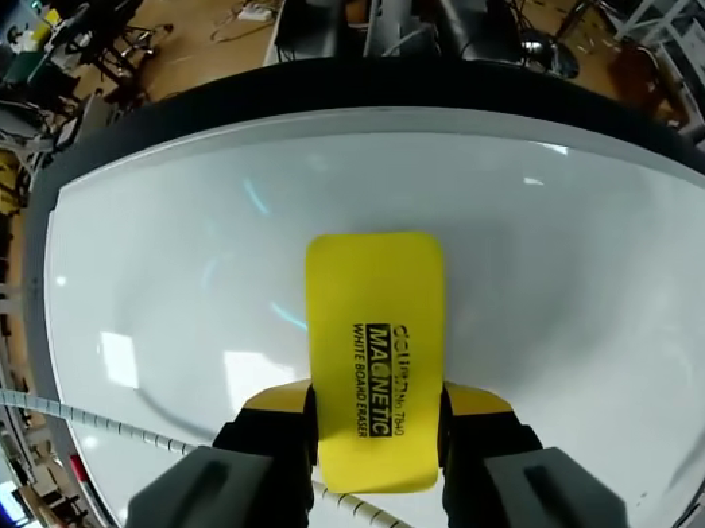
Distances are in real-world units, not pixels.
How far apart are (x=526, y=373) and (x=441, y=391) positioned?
0.203 ft

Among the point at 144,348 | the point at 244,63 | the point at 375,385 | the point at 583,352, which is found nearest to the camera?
the point at 375,385

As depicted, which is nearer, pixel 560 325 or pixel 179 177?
pixel 560 325

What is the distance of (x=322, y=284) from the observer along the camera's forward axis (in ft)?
0.30

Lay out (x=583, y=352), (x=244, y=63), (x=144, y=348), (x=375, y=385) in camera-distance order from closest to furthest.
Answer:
(x=375, y=385), (x=583, y=352), (x=144, y=348), (x=244, y=63)

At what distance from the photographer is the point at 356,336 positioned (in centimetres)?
8.9

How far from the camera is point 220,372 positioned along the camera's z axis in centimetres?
12.9

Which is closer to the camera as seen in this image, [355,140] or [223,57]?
[355,140]

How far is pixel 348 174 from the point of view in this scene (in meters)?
0.13

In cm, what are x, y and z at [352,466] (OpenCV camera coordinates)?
(-0.2, 7.5, 8.6)

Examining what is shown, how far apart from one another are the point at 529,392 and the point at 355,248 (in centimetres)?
11.3

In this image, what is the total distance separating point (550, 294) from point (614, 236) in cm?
6.1

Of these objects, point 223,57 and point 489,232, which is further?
point 223,57

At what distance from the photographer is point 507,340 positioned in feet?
0.38

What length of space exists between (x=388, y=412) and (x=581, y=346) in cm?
11.1

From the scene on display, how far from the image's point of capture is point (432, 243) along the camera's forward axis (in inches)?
3.56

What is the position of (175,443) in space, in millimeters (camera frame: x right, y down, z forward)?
(-117, 115, 130)

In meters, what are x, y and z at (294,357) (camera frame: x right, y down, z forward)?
(-0.027, 0.043, 0.125)

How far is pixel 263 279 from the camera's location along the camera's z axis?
130mm

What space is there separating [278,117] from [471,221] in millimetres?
113

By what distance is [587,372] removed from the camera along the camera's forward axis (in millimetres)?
107

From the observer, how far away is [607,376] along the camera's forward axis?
0.343ft

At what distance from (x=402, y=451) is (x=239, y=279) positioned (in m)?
0.10
